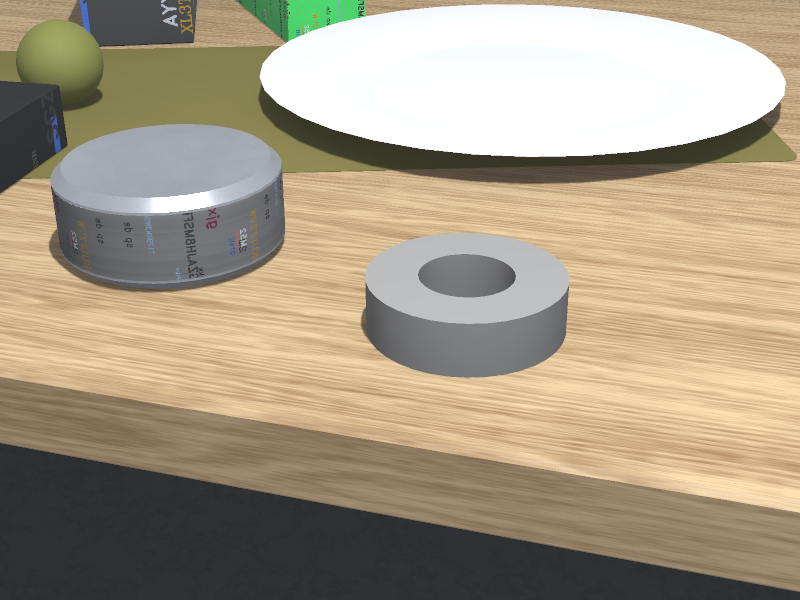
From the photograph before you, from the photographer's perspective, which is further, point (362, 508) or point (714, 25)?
point (714, 25)

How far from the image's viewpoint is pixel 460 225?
467 millimetres

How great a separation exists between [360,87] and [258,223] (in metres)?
0.205

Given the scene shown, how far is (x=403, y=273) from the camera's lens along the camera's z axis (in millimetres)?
386

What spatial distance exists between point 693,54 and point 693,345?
307 mm

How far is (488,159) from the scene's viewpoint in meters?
0.531

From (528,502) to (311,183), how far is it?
0.220 metres

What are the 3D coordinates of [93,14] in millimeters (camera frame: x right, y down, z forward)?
(-181, -169, 694)

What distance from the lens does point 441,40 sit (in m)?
0.685

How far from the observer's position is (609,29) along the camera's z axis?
2.260 ft

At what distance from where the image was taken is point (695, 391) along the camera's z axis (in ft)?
1.169

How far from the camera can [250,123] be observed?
57.7 centimetres

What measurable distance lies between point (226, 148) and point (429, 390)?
144mm

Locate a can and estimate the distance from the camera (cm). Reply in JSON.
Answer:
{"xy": [169, 205], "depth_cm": 40.3}

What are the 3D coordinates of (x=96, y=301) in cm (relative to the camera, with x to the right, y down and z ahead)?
(-10.6, 0.1, 41.1)

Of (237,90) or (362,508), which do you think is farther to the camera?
(237,90)

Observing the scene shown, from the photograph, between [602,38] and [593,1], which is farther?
[593,1]

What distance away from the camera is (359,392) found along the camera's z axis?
14.06 inches
